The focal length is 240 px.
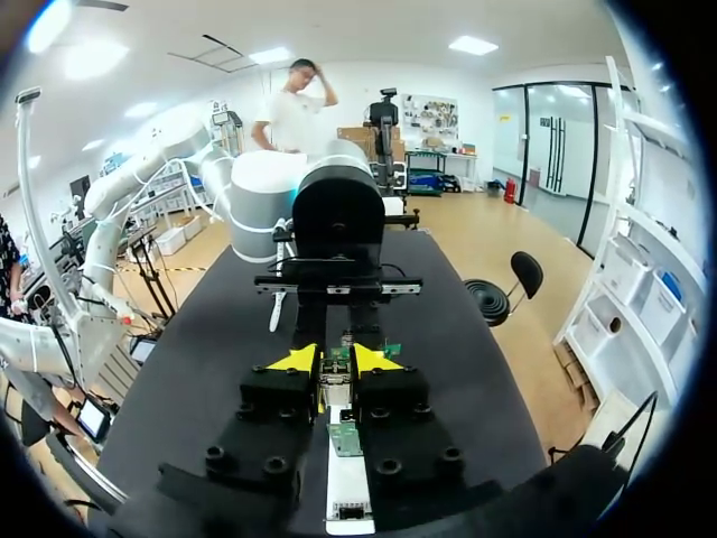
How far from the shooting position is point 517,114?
8.871 feet

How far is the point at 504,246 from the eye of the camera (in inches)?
82.04

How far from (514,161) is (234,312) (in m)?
4.71

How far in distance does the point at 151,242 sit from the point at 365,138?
318.8 centimetres

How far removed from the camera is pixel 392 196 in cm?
243.0

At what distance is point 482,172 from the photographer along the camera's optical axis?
12.435 ft

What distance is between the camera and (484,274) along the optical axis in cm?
172.1

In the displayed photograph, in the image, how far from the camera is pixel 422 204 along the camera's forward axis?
3.19 metres

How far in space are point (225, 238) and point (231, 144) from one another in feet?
6.08

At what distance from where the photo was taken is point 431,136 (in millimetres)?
3515

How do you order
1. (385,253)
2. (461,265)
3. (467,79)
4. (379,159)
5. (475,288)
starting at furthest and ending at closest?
(467,79)
(379,159)
(461,265)
(475,288)
(385,253)

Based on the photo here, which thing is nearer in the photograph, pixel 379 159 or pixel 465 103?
pixel 379 159

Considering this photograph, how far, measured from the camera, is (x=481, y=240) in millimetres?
2208

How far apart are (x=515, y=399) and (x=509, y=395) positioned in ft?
0.05

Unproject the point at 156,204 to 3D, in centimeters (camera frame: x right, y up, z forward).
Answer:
(-403.9, 122.5, 381.2)

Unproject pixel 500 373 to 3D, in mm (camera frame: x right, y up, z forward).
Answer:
(254, -183, 290)

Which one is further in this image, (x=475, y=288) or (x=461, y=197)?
(x=461, y=197)

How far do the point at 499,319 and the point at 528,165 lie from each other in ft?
12.50

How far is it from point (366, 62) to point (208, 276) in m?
4.09

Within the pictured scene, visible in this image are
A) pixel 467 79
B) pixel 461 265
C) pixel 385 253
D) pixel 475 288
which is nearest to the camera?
pixel 385 253

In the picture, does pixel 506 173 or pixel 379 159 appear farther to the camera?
pixel 506 173

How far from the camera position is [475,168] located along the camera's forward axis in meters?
3.76

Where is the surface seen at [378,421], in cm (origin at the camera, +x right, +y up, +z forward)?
(1.1, -5.1, 6.2)
